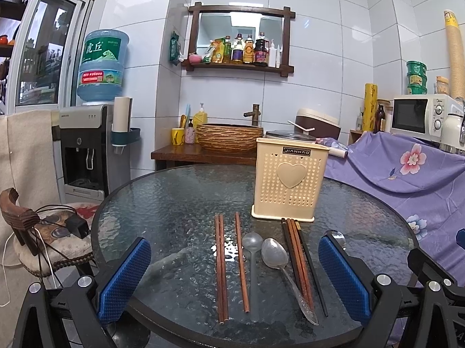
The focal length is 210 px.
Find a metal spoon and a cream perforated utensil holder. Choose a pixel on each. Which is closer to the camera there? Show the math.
Metal spoon: pixel (274, 253), depth ≈ 28.2 cm
Cream perforated utensil holder: pixel (289, 181), depth ≈ 39.3 cm
Compare the depths: 28.2 < 39.3
Closer to the camera: metal spoon
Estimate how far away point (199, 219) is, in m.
0.404
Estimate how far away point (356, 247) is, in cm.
32.1
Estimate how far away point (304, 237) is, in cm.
36.1
